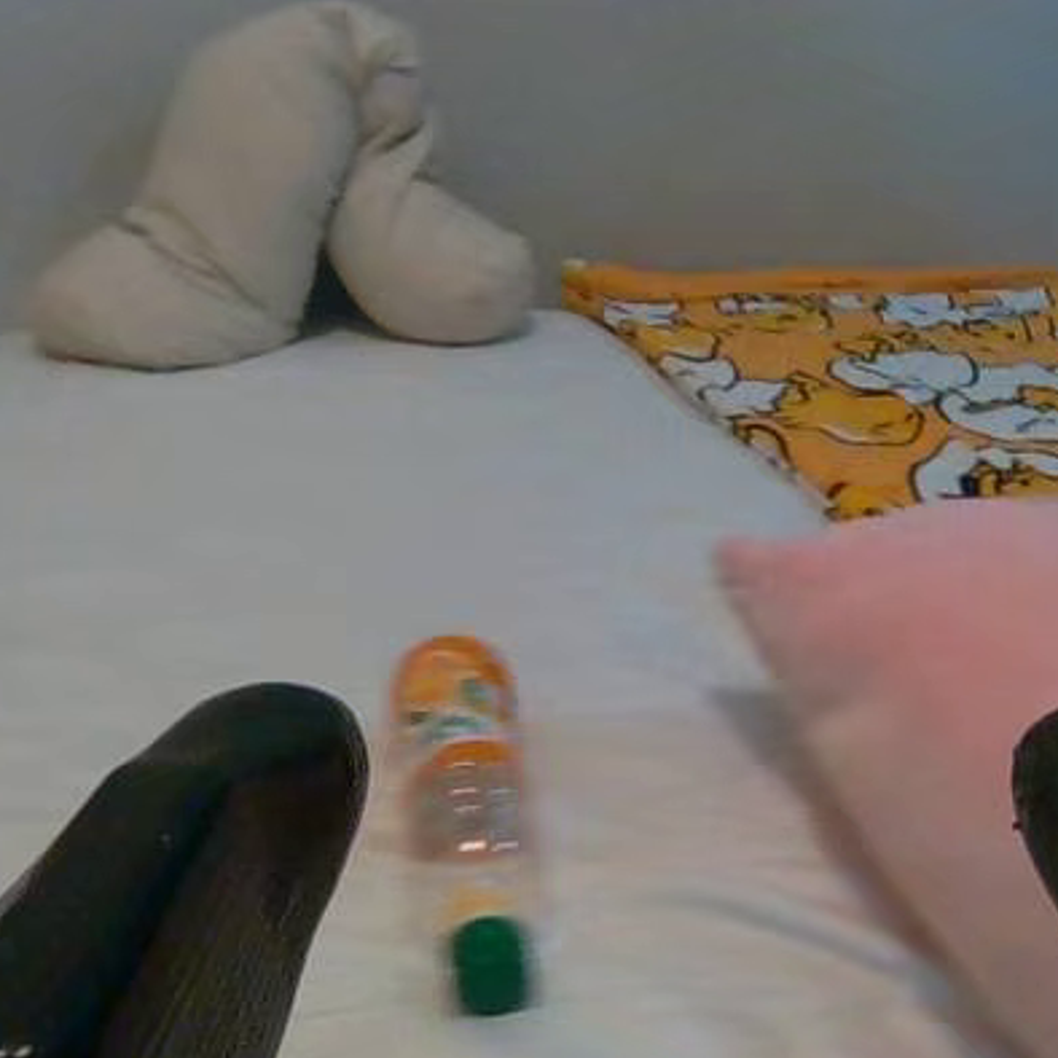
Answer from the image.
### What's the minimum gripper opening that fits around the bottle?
Measured across, the bottle comes to 4.6cm.

